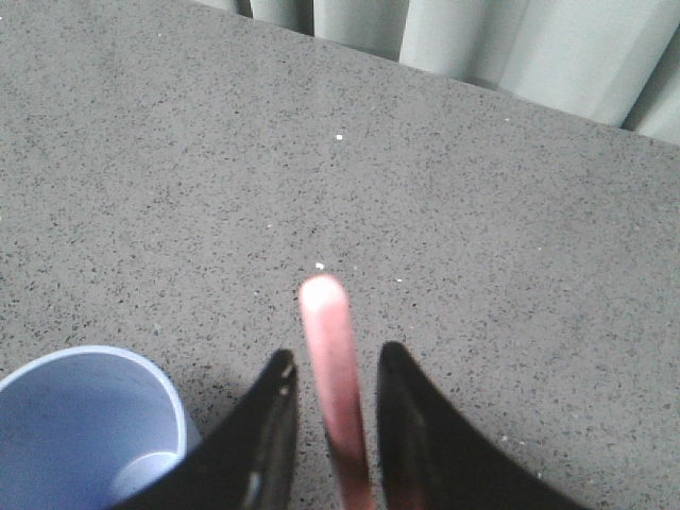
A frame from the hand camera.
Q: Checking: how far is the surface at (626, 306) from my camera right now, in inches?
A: 13
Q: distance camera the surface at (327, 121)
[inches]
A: 16
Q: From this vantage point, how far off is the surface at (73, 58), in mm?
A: 445
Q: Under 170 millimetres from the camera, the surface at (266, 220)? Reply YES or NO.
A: NO
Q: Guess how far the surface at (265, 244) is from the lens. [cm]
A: 34
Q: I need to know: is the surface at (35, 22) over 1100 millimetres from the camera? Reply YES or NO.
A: NO
